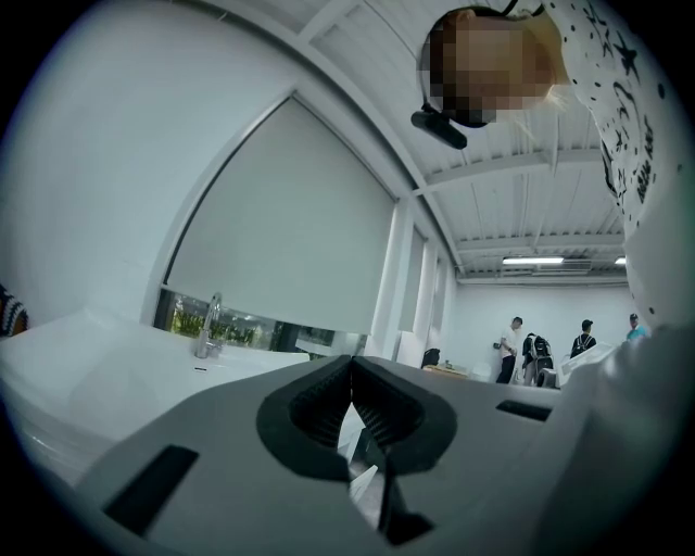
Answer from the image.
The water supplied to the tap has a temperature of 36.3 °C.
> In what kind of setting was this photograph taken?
It was taken indoors, in a bright room with white walls and exposed beams on the ceiling.
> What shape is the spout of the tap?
The spout is curved in an arch.
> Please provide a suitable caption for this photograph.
A wide-angle view from a gripper shows a white basin beside a window, with several people in the background of a bright room.
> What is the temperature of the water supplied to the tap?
36.3 °C
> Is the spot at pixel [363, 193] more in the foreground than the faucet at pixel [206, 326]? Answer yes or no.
No.
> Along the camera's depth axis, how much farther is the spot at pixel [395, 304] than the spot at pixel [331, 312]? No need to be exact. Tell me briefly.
I'd say 0.4m.
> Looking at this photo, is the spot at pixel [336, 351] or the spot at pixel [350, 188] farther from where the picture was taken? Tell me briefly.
The spot at pixel [336, 351], it's more distant.
